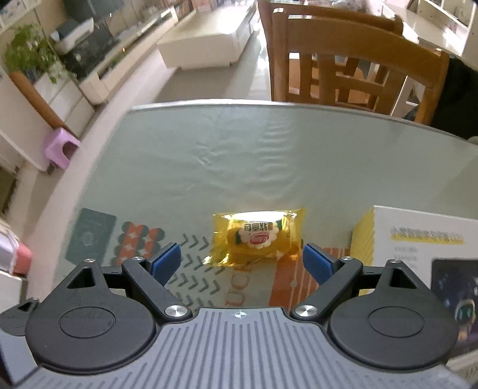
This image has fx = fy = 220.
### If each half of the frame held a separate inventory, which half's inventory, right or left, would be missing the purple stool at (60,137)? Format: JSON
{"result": "right"}

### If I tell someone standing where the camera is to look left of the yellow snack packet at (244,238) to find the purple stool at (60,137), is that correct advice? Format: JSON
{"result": "yes"}

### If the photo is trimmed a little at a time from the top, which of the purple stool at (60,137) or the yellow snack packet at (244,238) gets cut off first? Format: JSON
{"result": "the purple stool"}

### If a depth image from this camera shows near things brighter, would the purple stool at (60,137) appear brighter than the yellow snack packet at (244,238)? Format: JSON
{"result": "no"}

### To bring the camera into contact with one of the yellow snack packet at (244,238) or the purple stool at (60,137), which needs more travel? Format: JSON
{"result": "the purple stool"}

